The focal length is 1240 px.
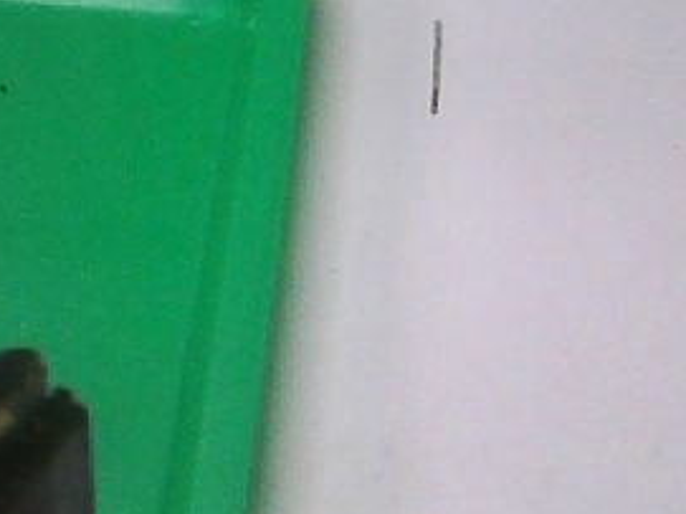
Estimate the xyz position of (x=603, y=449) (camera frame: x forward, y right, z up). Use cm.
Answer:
(35.3, 7.2, -5.3)

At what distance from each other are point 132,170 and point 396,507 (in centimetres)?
12.9

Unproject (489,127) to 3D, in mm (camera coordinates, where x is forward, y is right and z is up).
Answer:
(400, 47, 41)

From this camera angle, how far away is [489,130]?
0.399m

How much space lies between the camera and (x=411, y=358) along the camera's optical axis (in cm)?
36.3

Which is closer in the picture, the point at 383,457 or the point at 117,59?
the point at 383,457

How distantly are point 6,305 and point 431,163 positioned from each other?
133 mm

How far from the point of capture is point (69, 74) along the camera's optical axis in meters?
0.403

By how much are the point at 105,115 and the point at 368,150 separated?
0.084 meters

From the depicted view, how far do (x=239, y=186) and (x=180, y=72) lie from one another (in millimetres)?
66

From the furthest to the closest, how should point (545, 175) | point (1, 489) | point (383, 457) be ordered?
1. point (545, 175)
2. point (383, 457)
3. point (1, 489)

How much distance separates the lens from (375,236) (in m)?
0.380

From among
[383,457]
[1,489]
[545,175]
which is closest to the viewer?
[1,489]

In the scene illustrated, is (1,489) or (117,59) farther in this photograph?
(117,59)

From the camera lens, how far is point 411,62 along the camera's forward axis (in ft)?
1.347

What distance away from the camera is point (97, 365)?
35.8 centimetres

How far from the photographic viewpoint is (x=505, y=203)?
387 mm

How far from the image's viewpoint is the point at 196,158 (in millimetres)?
390

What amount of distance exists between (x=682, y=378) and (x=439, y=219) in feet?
0.278

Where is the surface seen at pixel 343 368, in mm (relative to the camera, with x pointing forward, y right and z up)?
(361, 0, -31)

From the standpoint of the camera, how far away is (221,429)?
32.4 centimetres

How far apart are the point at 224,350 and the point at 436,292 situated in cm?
7.1
